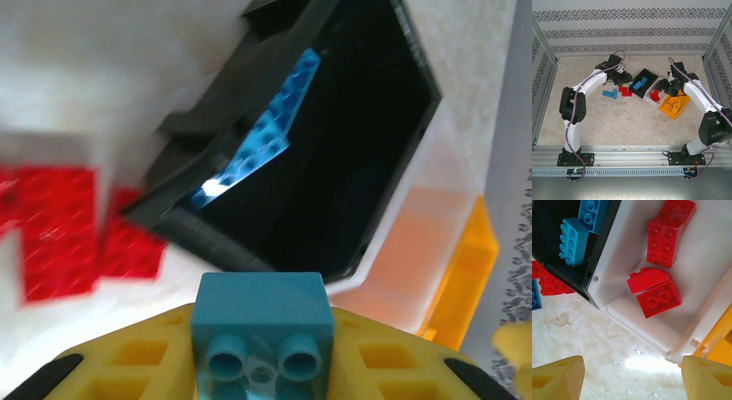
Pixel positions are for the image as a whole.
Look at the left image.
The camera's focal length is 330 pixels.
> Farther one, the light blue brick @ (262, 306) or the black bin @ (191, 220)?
black bin
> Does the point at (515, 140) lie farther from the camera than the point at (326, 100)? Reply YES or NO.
YES.
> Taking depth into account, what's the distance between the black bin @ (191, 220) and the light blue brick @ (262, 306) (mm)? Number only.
93
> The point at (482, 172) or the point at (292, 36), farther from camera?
point at (482, 172)
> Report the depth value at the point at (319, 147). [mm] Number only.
264
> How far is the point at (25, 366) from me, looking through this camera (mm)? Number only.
168
